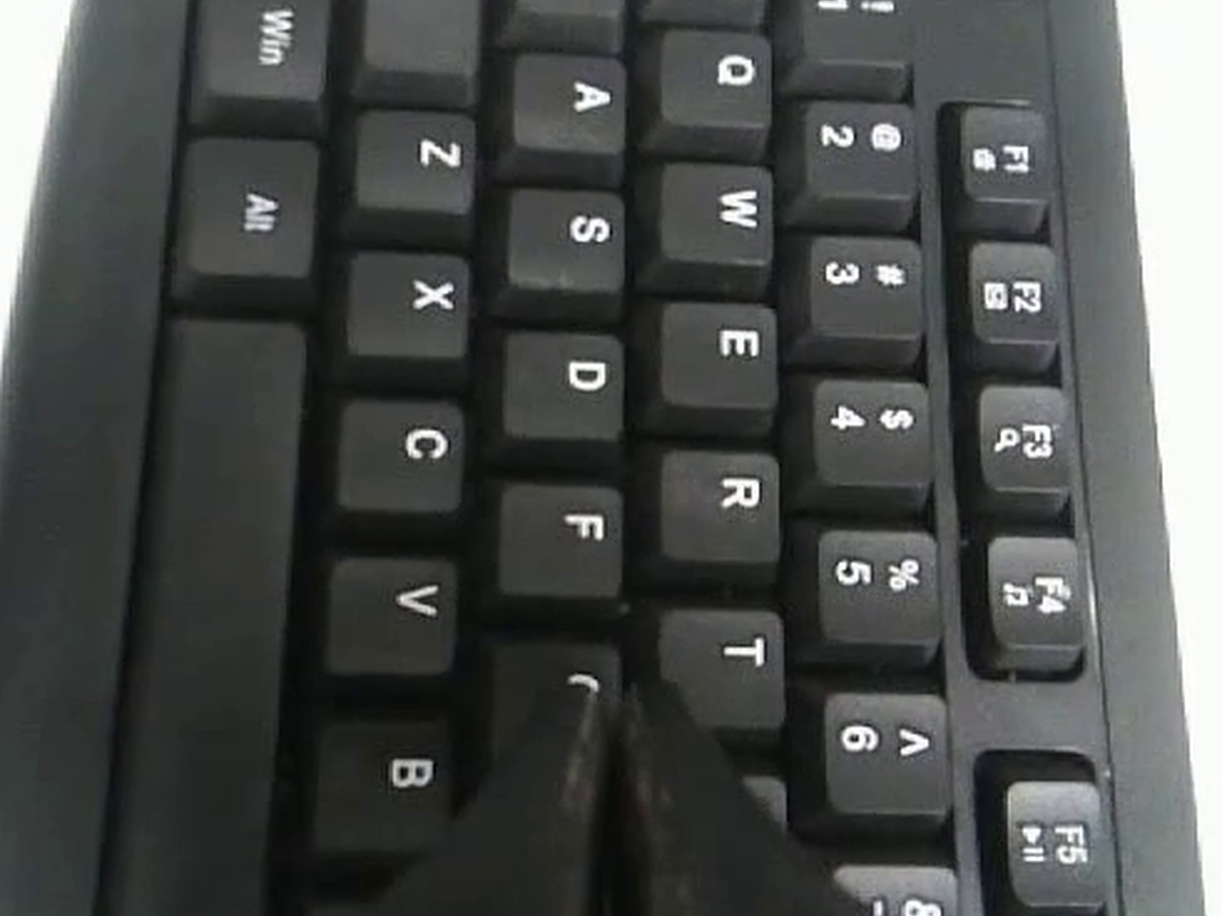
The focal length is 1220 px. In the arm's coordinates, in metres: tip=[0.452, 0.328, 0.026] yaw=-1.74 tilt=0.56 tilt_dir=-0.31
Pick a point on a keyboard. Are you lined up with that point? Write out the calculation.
Keyboard: pixel (516, 319)
Where the gripper would land: (594, 824)
Gap right in the image ≈ -0.010 m
Gap up in the image ≈ 0.060 m
Image right, in the arm's axes = (cos(yaw), sin(yaw)) = (cos(-1.74), sin(-1.74)) = (-0.168, -0.986)
Image up, in the arm's axes = (-sin(yaw), cos(yaw)) = (0.986, -0.168)
Move = gap right × image right + gap up × image up = -0.010 × (-0.168, -0.986) + 0.060 × (0.986, -0.168) = (0.061, 0.000) m
New position = tip + move = (0.452, 0.328) + (0.061, 0.000) = (0.513, 0.328) m
Distance to move = √(0.061² + 0.000²) = 0.061 m
Lined up (within 0.02 m)? 0.061 ≥ 0.02, so no
